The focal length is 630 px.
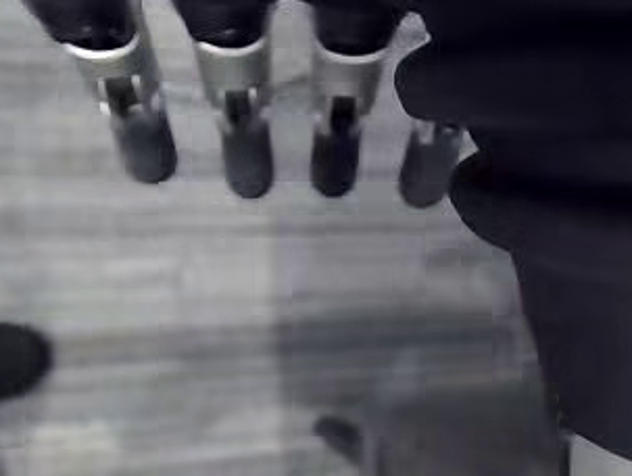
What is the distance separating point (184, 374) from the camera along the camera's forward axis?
2.036ft

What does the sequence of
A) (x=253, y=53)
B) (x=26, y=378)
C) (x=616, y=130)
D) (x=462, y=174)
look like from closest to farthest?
(x=616, y=130)
(x=462, y=174)
(x=253, y=53)
(x=26, y=378)

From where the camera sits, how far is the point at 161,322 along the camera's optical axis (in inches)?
24.47

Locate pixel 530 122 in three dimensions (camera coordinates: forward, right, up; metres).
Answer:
(0.068, 0.023, 0.012)

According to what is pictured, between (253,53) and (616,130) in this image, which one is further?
(253,53)

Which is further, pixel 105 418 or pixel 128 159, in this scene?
pixel 105 418

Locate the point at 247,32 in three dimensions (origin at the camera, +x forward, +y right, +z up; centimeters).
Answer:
(12.7, -1.3, 3.9)

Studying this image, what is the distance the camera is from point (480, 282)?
725mm

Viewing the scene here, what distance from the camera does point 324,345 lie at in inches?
26.18

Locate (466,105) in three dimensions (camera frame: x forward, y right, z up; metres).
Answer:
(0.073, 0.017, 0.015)

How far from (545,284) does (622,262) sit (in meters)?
0.015

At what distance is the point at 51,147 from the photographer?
613 millimetres

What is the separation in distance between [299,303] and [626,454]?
23.22 inches

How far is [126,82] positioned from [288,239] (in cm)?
53.5

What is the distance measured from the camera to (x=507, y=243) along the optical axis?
76 millimetres

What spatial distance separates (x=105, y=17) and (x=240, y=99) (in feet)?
0.153

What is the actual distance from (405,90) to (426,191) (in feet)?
0.343

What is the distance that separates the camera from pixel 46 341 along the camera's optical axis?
59.0 centimetres

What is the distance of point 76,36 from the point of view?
0.115 m

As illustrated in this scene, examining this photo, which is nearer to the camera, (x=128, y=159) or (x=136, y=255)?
(x=128, y=159)

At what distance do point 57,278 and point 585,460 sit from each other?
58.7 centimetres

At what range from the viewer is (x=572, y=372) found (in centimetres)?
8.1

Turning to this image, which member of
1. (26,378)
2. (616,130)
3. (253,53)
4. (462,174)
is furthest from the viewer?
(26,378)
